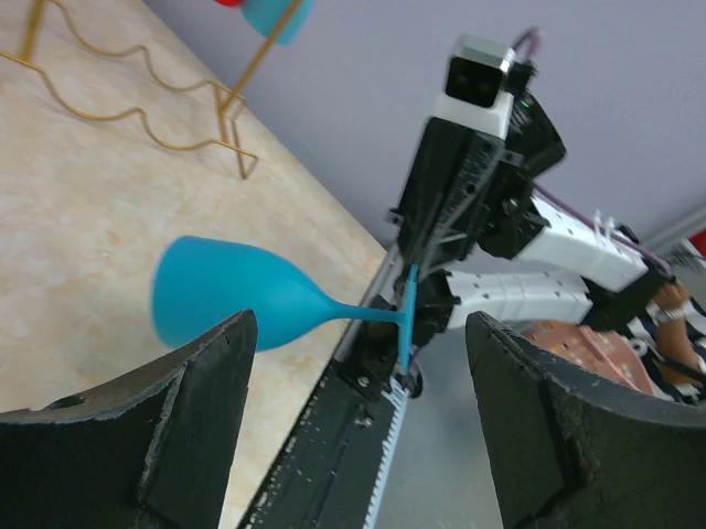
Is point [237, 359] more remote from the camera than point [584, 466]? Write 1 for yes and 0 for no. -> 1
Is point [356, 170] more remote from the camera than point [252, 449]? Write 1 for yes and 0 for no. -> 1
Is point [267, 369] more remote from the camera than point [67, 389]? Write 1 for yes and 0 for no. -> 1
